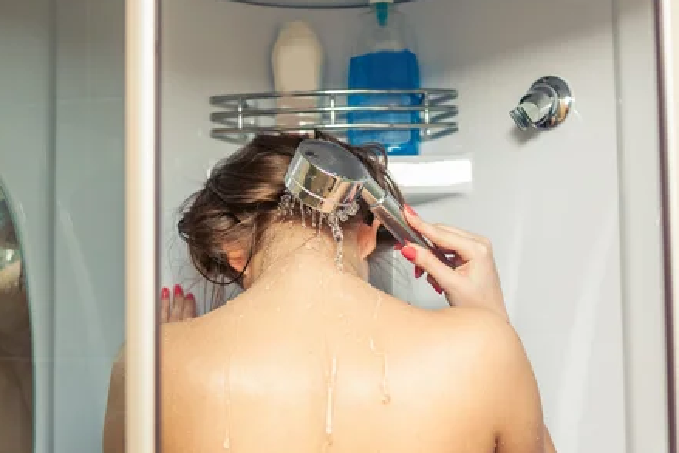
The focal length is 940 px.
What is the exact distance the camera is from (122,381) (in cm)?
89

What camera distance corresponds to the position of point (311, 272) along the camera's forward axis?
113 centimetres

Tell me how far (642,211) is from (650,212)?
0.09ft

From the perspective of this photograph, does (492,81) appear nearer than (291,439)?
No

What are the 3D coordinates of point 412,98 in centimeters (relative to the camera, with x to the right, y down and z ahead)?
(10, -18, 135)

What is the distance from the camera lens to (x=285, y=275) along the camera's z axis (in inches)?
44.4

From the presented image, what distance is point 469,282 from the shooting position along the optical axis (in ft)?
4.18

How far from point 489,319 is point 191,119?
0.45 metres

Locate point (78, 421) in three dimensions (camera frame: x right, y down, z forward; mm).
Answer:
(-269, 200, 956)

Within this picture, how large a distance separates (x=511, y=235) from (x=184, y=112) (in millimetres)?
482

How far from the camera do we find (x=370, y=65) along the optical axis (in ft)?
4.38

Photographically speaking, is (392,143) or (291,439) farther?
(392,143)

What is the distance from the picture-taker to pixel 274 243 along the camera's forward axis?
1.17m

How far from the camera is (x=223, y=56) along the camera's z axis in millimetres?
1264

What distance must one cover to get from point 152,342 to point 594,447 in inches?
26.0

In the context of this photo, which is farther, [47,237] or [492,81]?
[492,81]

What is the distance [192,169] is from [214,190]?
0.13ft

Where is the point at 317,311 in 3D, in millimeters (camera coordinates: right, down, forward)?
(-25, 100, 1097)

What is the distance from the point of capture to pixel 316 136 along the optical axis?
125cm

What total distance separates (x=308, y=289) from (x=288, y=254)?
0.20 feet

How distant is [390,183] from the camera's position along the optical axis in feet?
4.28
